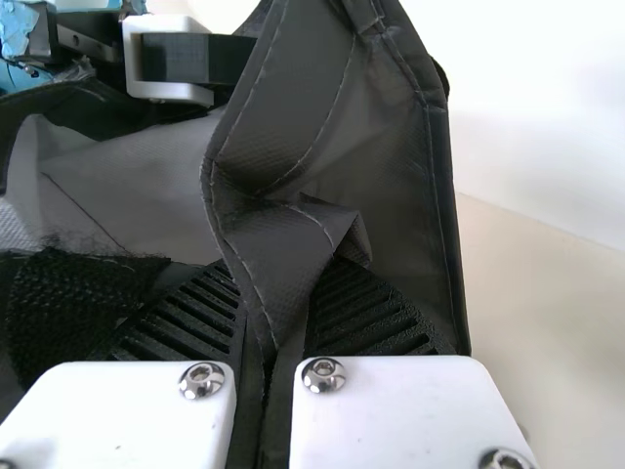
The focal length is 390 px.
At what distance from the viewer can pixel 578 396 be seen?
298 millimetres

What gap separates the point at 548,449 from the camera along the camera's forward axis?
11.19 inches

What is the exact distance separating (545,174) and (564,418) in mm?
217

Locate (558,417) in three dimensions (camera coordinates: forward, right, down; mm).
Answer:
(294, 190, 143)

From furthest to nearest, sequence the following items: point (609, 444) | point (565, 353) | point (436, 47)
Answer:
point (436, 47)
point (565, 353)
point (609, 444)

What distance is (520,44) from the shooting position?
0.299m

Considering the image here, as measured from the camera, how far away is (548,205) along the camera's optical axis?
39.5 centimetres

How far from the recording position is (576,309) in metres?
0.339

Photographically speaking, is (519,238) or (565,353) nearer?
(565,353)

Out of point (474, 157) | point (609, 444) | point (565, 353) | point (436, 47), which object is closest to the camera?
point (609, 444)

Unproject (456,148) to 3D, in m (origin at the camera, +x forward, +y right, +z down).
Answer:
(0.447, 0.167, -0.100)

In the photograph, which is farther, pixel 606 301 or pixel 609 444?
pixel 606 301

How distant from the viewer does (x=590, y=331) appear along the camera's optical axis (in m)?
0.323

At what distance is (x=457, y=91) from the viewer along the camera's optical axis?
0.385 m

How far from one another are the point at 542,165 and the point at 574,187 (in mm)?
34

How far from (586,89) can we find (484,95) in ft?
0.297

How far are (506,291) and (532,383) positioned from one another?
92 millimetres

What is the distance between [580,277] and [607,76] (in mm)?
181

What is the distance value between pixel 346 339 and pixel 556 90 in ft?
1.046

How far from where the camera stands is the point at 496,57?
0.324m

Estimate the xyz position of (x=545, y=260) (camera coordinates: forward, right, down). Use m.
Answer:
(0.383, 0.234, 0.027)

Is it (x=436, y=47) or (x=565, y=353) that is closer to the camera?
(x=565, y=353)

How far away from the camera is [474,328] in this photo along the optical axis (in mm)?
368
